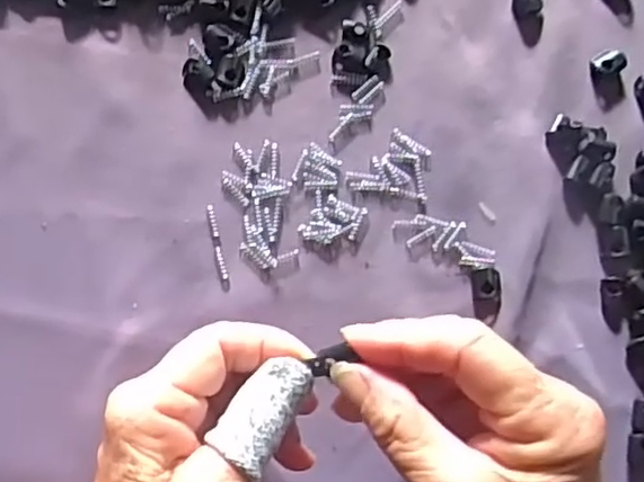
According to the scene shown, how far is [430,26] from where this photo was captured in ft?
1.170

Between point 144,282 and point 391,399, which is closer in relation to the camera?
point 391,399

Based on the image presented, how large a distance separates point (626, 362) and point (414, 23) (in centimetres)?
18.7

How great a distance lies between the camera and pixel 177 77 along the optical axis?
1.101 feet

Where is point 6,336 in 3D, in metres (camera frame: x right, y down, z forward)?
(-0.140, 0.043, 0.299)

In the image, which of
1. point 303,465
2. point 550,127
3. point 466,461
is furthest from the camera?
point 550,127

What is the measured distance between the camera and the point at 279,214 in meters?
0.332

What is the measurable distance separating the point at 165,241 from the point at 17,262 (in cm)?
6.8

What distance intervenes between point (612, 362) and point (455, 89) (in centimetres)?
14.6

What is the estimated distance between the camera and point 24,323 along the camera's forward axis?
302 millimetres

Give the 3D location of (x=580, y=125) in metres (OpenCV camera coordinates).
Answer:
(0.118, -0.054, 0.351)

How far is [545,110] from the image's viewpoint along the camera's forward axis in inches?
14.18

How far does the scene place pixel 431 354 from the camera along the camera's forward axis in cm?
24.6

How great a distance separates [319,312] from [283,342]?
0.195 feet

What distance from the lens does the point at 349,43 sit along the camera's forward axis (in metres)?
0.347

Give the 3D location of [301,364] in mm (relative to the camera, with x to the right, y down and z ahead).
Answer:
(-8, 46, 263)

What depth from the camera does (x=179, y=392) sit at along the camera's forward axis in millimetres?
249

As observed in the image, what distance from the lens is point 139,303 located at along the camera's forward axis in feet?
1.038

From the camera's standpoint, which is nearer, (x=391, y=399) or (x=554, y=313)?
(x=391, y=399)

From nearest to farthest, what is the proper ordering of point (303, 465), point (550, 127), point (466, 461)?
point (466, 461) < point (303, 465) < point (550, 127)

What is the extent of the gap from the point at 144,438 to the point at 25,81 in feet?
0.613

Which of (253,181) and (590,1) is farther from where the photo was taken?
(590,1)

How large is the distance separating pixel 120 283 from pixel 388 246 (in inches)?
4.97
